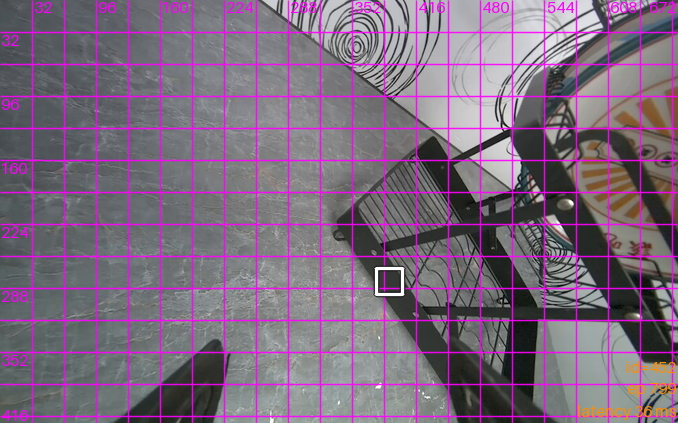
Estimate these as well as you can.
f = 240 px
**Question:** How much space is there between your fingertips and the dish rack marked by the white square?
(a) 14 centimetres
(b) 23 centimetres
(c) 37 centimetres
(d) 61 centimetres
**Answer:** b

